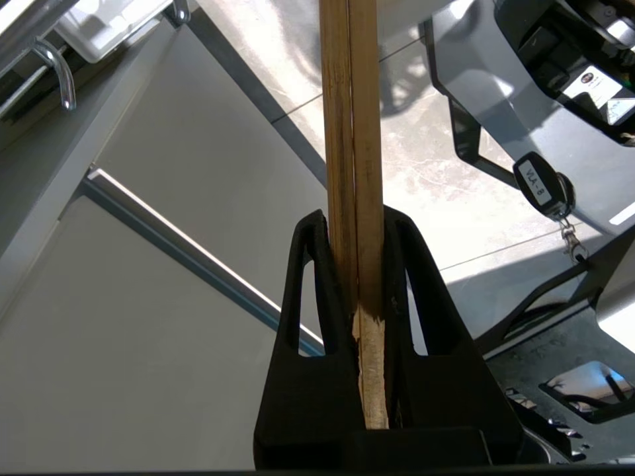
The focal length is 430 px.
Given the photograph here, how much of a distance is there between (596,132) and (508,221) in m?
0.534

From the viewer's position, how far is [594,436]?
0.344 m

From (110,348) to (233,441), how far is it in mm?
149

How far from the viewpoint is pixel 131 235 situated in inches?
15.85

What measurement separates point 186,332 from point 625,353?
1.167ft

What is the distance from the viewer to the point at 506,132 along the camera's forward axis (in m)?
0.568

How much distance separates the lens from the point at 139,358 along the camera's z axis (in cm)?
35.6

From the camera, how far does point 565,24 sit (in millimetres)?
509

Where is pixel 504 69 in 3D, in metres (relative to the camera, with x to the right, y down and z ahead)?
(0.218, -0.197, 0.502)

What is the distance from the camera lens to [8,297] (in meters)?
0.301

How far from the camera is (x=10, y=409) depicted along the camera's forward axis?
10.70 inches

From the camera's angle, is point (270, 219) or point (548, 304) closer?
point (548, 304)

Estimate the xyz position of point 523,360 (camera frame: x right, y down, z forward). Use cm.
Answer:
(15.6, 9.3, 32.2)

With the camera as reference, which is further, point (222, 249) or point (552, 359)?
point (222, 249)

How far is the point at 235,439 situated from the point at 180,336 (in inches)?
4.43

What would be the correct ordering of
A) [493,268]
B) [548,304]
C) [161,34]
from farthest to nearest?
[493,268] > [161,34] > [548,304]

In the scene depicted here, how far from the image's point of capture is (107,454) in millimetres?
305

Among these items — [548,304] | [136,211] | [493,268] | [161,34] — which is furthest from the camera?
[493,268]

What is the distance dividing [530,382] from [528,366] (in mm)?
19

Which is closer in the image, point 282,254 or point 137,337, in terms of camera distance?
point 137,337

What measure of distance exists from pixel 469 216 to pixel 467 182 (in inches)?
4.48

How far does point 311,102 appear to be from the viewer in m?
0.839

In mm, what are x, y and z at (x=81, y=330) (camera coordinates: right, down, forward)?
(-181, 71, 328)
